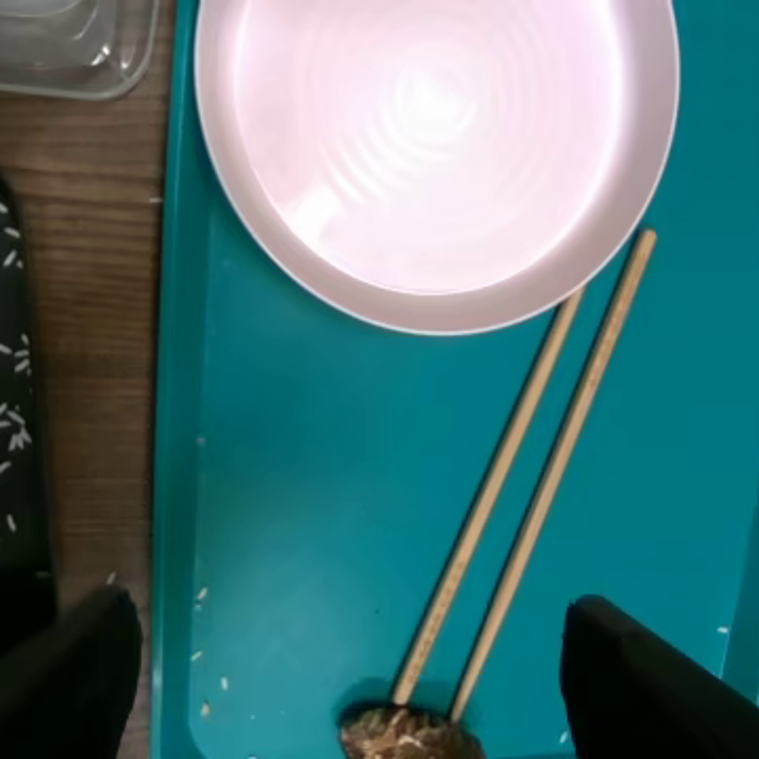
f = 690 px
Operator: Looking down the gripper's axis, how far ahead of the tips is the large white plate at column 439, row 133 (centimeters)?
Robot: ~21.5 cm
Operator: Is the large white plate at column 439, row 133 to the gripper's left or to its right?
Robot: Right
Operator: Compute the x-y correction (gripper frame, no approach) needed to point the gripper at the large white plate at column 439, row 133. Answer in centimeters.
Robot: 3.4 cm right / 4.1 cm up
